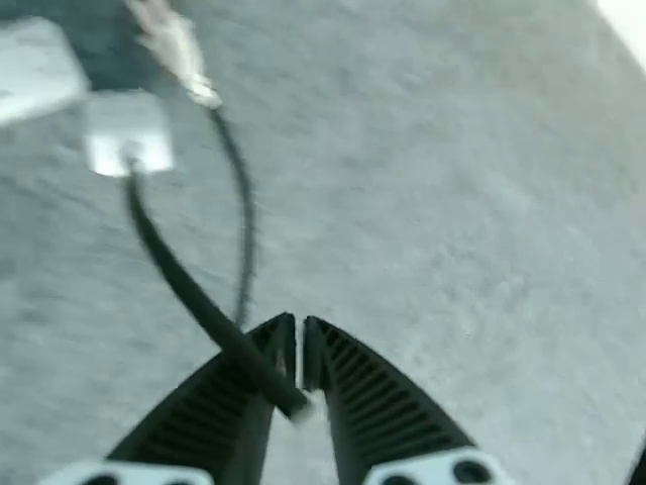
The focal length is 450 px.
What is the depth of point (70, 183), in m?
0.219
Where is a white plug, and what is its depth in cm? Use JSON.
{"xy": [169, 39], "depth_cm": 22.9}
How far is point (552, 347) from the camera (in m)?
0.342
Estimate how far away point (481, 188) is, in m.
0.308
